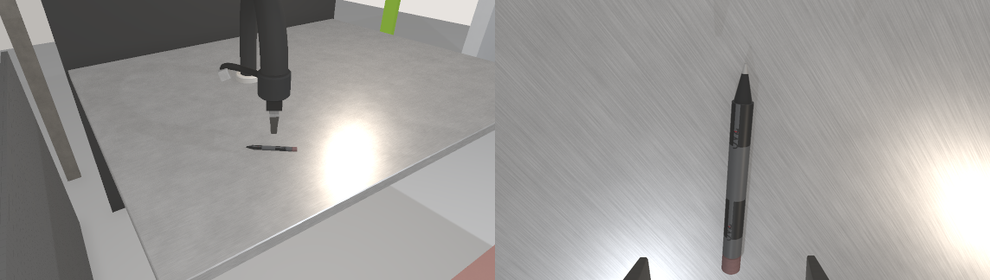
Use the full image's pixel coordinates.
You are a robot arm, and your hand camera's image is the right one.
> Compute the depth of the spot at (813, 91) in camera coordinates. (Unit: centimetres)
18.9 centimetres.
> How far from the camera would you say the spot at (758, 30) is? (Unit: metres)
0.177 metres.
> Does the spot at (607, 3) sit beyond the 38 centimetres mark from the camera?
No.
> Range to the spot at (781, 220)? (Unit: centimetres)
21.7 centimetres.
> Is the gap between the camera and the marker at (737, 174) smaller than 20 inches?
Yes.
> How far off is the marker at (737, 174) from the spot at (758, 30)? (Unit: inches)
2.9 inches.
